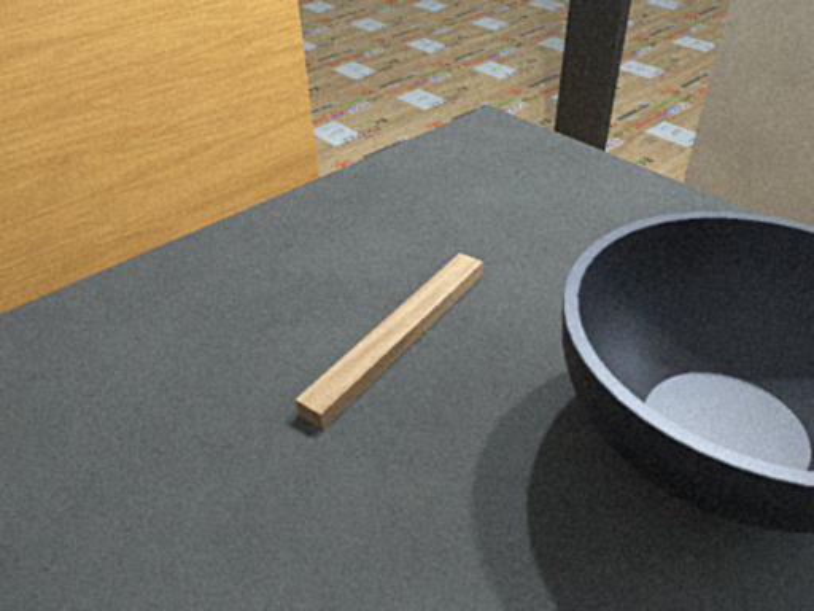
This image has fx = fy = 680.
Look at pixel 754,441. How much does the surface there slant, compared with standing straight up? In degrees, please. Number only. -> 90
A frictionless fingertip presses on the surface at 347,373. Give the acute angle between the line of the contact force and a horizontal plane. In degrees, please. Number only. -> 89
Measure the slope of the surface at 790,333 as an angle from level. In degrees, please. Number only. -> 50
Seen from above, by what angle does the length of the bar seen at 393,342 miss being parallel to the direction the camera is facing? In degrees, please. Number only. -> 37
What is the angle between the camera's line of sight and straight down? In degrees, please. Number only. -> 50
